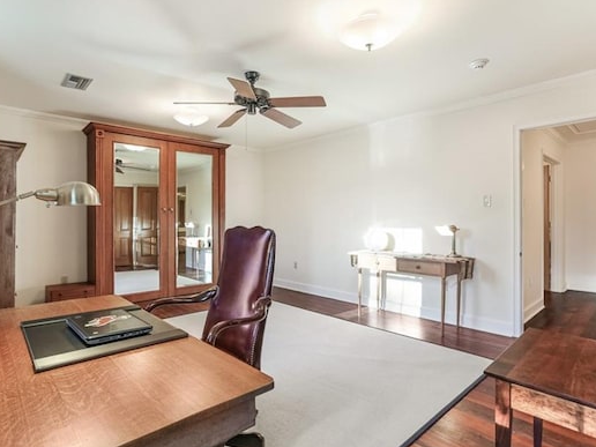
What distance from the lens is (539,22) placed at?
7.51ft

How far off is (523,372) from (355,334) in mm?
2393

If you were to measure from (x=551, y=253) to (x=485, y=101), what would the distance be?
11.4ft

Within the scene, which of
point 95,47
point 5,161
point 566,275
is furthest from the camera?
point 566,275

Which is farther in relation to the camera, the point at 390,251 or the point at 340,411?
the point at 390,251

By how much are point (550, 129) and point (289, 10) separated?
4537 mm

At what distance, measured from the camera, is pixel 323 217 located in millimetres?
5447

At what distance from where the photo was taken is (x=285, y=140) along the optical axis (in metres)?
5.69

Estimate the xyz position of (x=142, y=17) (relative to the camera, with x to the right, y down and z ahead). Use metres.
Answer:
(-0.98, -1.30, 2.15)

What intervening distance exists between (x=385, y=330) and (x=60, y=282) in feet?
13.1

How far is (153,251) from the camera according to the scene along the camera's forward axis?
15.3 feet

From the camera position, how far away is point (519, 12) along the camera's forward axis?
2.17 metres

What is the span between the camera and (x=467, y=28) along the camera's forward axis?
7.65ft

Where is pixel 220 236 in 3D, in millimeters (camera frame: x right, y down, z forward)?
(-1204, 197, 5295)

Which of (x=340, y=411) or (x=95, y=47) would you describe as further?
(x=95, y=47)

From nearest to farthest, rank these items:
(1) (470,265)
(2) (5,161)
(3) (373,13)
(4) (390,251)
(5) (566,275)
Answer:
(3) (373,13)
(2) (5,161)
(1) (470,265)
(4) (390,251)
(5) (566,275)

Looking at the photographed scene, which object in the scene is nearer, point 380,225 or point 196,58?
point 196,58

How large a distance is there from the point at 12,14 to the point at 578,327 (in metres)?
5.77

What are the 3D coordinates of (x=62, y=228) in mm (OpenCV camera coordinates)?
(-3010, 60, 4322)

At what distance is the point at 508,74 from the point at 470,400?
2.69 meters

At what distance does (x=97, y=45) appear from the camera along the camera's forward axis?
98.2 inches

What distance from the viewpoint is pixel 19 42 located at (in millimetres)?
2425

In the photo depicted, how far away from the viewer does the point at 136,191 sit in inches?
178
